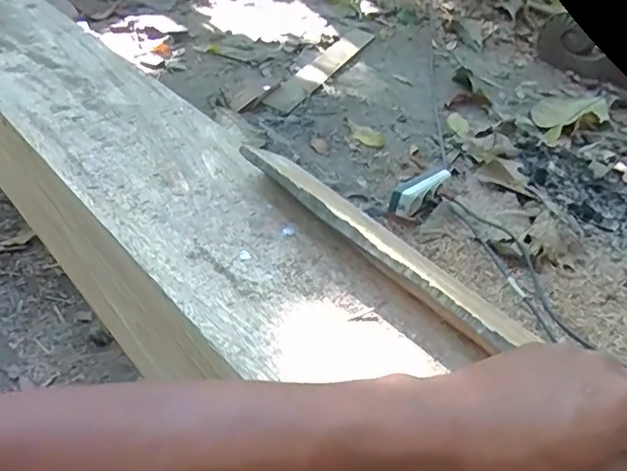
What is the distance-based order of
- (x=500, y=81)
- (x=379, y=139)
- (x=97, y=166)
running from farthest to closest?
(x=500, y=81), (x=379, y=139), (x=97, y=166)

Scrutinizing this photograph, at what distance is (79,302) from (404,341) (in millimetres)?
641

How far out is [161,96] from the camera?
24.34 inches

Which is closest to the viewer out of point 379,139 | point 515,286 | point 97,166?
point 97,166

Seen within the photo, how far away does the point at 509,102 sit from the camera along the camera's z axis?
1579mm

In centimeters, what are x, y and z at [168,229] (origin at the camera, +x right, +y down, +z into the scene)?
(-11.3, -0.5, 43.6)

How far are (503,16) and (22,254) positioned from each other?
1935 mm

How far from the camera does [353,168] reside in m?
1.231

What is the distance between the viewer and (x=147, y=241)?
424mm

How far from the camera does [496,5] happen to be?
2221 millimetres

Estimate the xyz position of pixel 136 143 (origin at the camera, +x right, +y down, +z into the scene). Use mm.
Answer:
(-170, -89, 538)

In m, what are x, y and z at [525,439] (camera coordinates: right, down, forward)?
(0.092, 0.089, 0.243)

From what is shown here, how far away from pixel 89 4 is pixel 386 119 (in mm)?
1012

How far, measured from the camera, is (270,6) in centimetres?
193.9

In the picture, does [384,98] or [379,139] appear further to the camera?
[384,98]

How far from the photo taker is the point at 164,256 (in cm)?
41.2

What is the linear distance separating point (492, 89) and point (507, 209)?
609mm

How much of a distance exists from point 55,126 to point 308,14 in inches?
60.80

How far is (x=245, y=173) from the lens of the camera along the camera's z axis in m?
0.512

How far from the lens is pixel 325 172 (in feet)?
3.934

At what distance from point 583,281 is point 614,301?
0.189 feet
